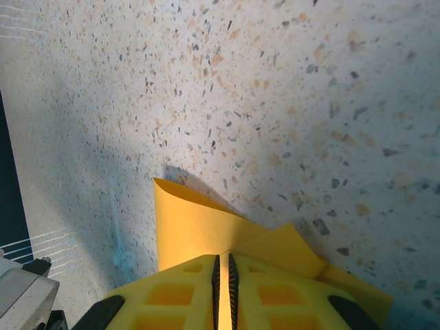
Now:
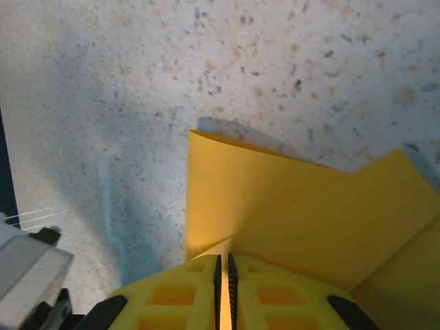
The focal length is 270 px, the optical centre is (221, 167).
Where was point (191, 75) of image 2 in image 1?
[147, 130]
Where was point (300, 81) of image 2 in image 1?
[214, 142]
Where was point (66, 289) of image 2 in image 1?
[62, 311]
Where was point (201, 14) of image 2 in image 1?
[149, 83]
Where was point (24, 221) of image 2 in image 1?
[34, 244]
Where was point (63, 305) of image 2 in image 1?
[59, 325]
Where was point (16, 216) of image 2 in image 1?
[28, 239]
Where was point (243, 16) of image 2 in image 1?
[175, 89]
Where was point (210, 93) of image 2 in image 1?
[160, 145]
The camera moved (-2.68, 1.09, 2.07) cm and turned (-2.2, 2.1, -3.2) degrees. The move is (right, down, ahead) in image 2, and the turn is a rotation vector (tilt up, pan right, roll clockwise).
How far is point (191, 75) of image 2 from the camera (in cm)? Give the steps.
In image 1: (147, 130)
Lens distortion: small
With the camera's turn undone = (147, 130) rotated by (2.2, -2.1, 3.2) degrees = (138, 114)
Shift in x = 138 - 191 = -53 px
Pixels from centre = 138 - 221 = -83 px
Depth = (focal length * move right - pixels from centre * move ahead) / shift = (270 * (-2.68) - (-83) * 2.07) / (-53) = (-723.6 - (-171.81)) / (-53) = -551.79 / (-53) = 10.4 cm
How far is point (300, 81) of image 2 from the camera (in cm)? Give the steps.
In image 1: (214, 142)
Lens distortion: small
With the camera's turn undone = (214, 142) rotated by (2.2, -2.1, 3.2) degrees = (206, 131)
Shift in x = 206 - 300 = -94 px
Pixels from centre = 206 - 221 = -15 px
Depth = (focal length * move right - pixels from centre * move ahead) / shift = (270 * (-2.68) - (-15) * 2.07) / (-94) = (-723.6 - (-31.05)) / (-94) = -692.55 / (-94) = 7.4 cm
